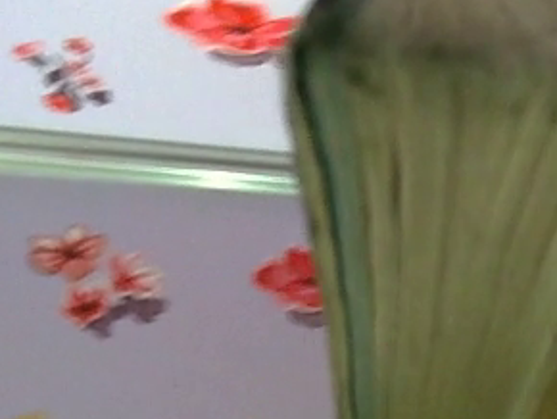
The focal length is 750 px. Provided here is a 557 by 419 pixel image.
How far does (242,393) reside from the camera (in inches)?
28.65

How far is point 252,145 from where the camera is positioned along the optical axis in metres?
0.80

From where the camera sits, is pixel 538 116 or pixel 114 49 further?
pixel 114 49

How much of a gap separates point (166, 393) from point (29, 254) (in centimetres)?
19.1

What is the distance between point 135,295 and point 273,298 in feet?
0.44

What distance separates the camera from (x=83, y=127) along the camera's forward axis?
0.78 m

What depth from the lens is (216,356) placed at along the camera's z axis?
29.18 inches

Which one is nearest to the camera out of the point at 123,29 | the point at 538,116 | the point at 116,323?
the point at 538,116

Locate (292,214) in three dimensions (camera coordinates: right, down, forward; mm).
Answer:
(17, 5, 811)

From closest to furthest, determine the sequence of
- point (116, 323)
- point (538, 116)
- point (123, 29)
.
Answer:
1. point (538, 116)
2. point (123, 29)
3. point (116, 323)

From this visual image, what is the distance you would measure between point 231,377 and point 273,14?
343 millimetres

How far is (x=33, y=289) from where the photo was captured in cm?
75.4

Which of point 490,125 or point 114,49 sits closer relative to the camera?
point 490,125

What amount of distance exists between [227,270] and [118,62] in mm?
231

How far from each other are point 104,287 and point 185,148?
0.16 m

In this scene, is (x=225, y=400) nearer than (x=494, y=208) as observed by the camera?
No

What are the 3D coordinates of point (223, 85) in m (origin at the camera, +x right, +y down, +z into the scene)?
(-0.049, -0.115, 0.705)

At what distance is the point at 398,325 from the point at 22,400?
71.6 centimetres

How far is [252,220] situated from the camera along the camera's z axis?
805mm

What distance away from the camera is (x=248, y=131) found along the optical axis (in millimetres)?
775

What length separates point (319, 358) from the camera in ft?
2.45

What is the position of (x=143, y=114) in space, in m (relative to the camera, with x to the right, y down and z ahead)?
(-0.129, -0.093, 0.756)

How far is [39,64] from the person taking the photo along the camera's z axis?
0.69 m
